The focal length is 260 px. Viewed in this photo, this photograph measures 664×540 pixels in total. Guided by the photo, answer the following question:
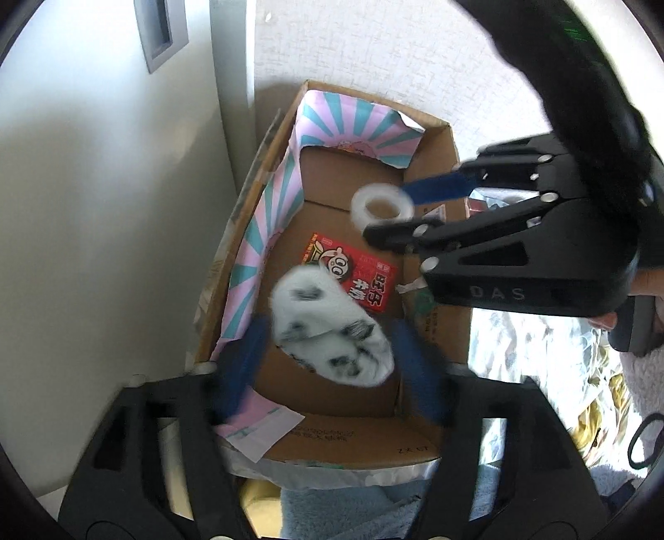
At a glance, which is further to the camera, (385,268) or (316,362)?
(385,268)

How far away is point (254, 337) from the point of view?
0.098 meters

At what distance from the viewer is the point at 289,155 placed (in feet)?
0.682

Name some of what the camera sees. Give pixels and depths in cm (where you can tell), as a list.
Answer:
- blue towel [340,511]
- clear tape roll [380,206]
- red snack packet [353,276]: 25.6 cm
- open cardboard box [432,332]: 20.8 cm
- white patterned sock [328,328]: 10.6 cm

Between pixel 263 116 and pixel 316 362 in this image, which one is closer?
pixel 316 362

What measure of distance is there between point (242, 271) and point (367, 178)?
0.689 ft

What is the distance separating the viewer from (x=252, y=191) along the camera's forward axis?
0.593 feet

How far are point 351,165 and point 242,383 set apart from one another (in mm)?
299

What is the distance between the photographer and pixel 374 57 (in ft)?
0.605

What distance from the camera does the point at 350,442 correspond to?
0.162 meters

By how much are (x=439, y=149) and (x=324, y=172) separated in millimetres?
144

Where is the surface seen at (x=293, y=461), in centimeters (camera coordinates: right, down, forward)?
(-2.2, 11.9, 12.3)

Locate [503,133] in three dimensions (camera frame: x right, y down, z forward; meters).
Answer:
(0.215, -0.167, 0.230)

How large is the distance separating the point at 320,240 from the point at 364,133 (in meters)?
0.149

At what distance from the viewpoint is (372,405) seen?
0.228 metres

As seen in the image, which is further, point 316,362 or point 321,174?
point 321,174

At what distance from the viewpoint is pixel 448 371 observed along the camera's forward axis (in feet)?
0.251

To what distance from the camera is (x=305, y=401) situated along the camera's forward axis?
219 mm
